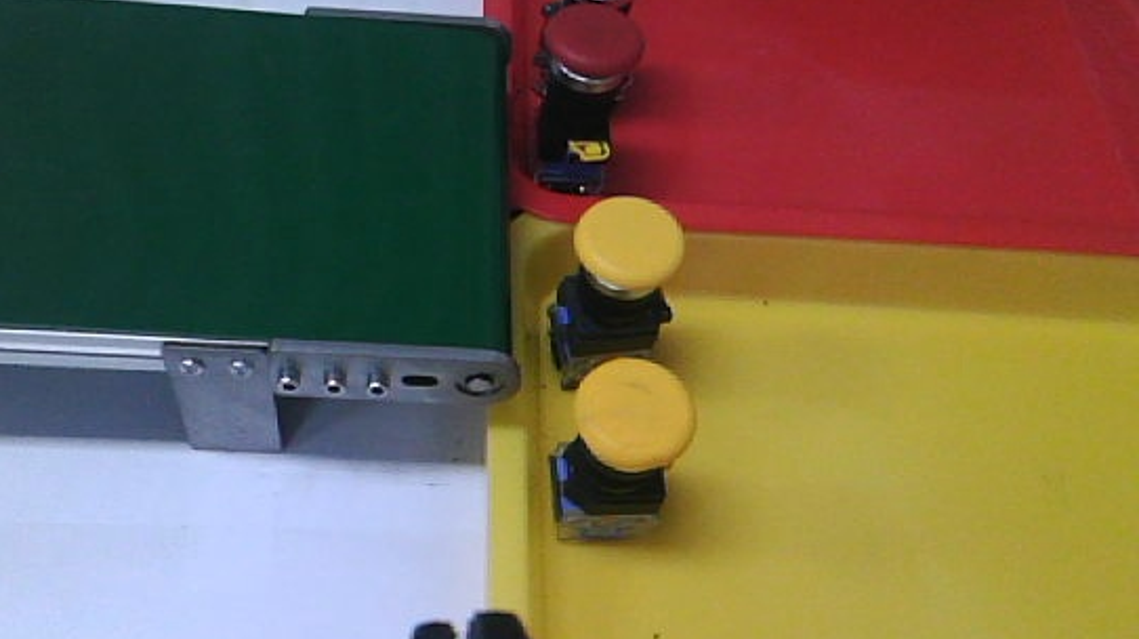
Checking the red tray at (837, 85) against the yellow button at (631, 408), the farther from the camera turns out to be the red tray.
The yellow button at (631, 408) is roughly 3.6 cm across.
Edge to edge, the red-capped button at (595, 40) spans 3.7 cm.
